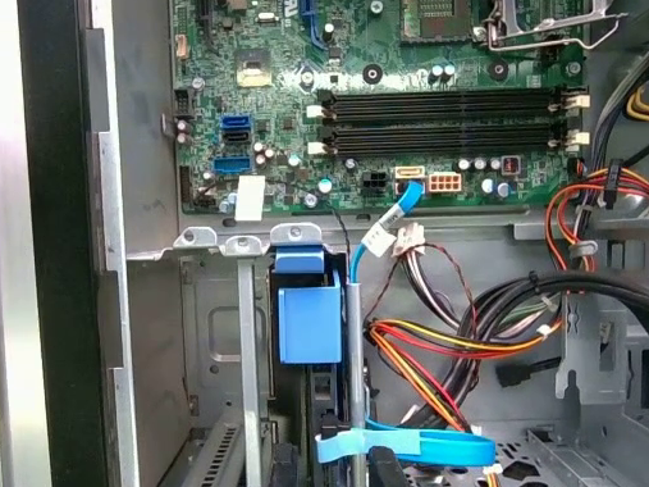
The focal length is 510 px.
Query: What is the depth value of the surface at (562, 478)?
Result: 26.8 cm
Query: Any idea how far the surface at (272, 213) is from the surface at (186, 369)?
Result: 11.6 cm
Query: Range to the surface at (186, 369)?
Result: 32.0 cm
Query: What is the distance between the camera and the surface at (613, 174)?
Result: 27.5 cm
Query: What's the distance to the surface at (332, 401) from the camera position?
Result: 17.6 cm
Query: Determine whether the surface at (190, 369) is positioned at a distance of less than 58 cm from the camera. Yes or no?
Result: Yes
